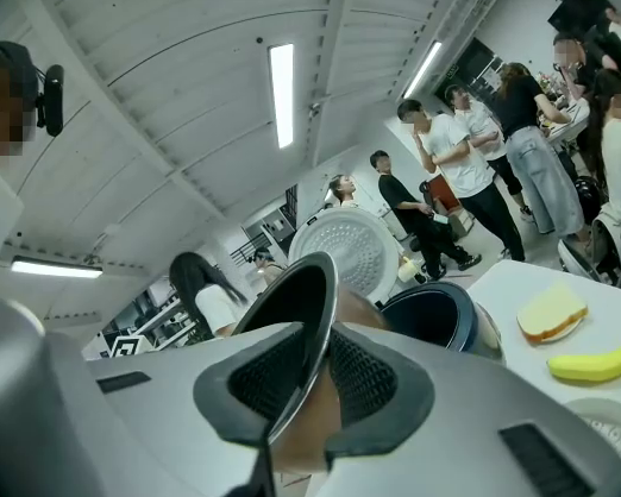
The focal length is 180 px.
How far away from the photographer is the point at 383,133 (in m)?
2.739

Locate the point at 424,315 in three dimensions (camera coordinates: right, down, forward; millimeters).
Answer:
(226, 139, 315)

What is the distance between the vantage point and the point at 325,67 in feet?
4.667

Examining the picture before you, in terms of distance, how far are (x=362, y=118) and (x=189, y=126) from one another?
2993mm

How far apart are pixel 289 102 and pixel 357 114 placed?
84.61 inches

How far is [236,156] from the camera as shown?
6.980 ft

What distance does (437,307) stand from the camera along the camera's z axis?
28.1cm

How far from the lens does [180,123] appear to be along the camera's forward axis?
123.3 centimetres

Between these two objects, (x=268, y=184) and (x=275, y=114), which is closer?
(x=275, y=114)

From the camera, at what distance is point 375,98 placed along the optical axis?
2.551 meters

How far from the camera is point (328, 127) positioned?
2736mm

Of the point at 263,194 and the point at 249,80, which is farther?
the point at 263,194

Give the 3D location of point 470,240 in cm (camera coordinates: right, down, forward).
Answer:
(212.5, -6.4, 190.1)

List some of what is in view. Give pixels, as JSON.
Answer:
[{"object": "steamer tray", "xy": [612, 431]}]

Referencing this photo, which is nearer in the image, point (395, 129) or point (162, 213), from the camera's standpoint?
point (162, 213)

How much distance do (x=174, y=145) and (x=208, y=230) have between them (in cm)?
177.6

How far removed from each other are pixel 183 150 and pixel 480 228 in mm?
3808

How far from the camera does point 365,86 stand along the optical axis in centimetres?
214.0
